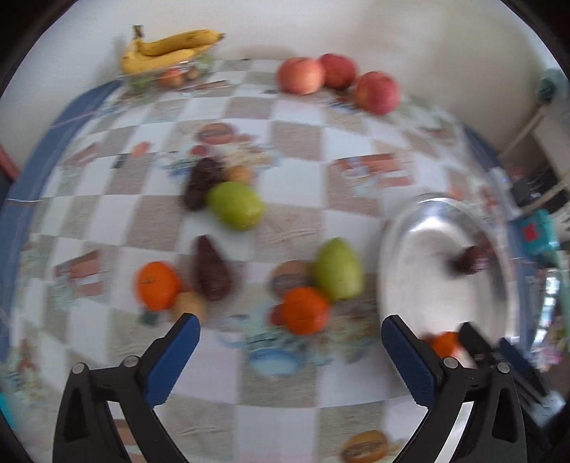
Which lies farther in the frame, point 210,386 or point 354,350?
point 354,350

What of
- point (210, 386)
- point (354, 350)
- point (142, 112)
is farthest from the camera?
point (142, 112)

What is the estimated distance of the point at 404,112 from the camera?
1.054 ft

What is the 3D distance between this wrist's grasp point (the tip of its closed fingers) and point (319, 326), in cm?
3.7

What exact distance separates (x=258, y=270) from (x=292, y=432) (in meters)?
0.147

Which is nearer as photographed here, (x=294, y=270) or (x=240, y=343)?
(x=240, y=343)

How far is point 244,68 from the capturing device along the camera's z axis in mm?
313

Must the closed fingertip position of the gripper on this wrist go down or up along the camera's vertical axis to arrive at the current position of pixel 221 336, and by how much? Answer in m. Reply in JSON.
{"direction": "down", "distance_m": 0.035}

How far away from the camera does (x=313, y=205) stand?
214mm

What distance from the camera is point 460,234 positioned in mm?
224

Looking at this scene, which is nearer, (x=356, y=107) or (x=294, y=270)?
(x=294, y=270)

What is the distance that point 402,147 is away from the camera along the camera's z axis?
260 millimetres

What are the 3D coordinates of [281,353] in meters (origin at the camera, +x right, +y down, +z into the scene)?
(-0.005, 0.083, 0.163)

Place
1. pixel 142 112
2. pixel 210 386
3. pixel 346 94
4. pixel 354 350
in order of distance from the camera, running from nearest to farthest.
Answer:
pixel 210 386 < pixel 354 350 < pixel 142 112 < pixel 346 94

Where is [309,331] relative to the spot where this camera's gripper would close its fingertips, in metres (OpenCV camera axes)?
(0.015, 0.024, 0.021)

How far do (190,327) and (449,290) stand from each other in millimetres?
259

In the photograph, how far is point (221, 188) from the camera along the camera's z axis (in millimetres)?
171

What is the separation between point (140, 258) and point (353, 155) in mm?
261

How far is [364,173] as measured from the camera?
23.5 centimetres

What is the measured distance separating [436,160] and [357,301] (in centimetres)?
26.4

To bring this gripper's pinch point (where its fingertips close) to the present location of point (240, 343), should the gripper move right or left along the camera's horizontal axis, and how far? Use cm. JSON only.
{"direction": "left", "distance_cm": 3.9}

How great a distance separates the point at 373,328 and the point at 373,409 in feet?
0.261

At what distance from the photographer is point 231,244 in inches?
7.46

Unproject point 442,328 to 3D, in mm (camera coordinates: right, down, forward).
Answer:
(168, 86, 185)

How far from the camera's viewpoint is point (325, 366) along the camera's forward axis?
163 millimetres

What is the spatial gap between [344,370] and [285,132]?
0.871ft

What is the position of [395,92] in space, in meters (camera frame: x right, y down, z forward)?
(0.169, -0.251, 0.248)
